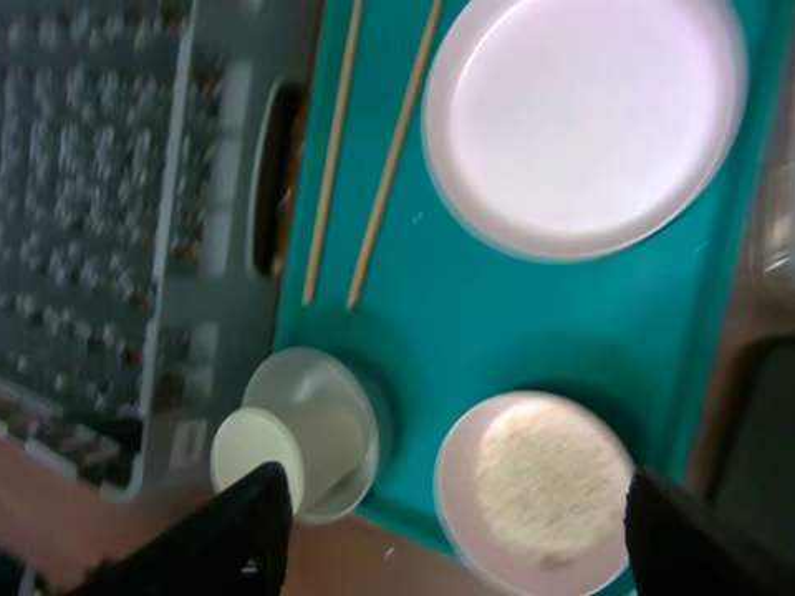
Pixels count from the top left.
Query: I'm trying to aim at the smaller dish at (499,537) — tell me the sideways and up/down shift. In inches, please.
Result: right: 1.1in, down: 8.3in
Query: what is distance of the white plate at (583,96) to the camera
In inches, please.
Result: approx. 12.9in
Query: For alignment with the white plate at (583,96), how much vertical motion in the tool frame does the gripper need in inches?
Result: up: 1.8in
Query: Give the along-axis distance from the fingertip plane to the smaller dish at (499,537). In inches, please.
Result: approx. 6.9in
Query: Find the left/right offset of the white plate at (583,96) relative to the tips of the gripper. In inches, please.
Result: right: 3.0in
